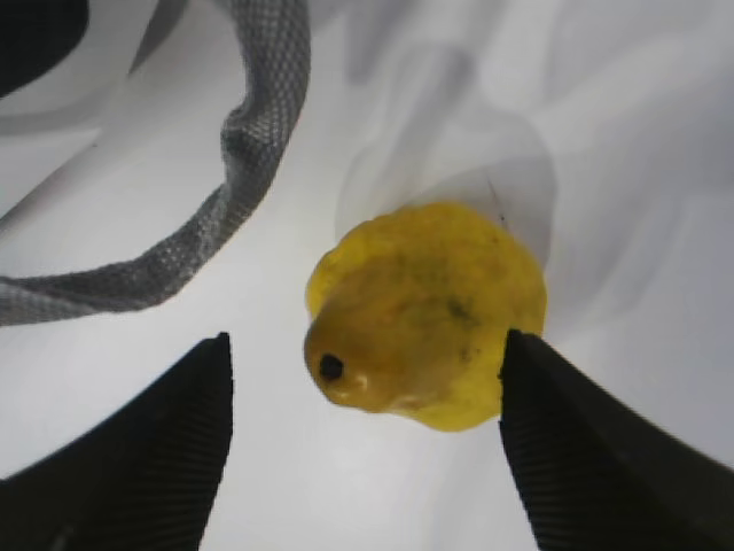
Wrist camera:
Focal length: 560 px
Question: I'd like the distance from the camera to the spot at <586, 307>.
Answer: 0.206 m

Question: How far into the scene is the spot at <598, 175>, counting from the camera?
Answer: 0.194 m

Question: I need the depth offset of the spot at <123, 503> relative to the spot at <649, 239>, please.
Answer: -0.126 m

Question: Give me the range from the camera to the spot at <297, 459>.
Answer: 0.241 m

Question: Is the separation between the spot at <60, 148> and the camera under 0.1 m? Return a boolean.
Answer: false

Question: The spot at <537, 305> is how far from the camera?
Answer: 0.165 m

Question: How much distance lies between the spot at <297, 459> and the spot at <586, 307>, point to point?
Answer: 0.134 m

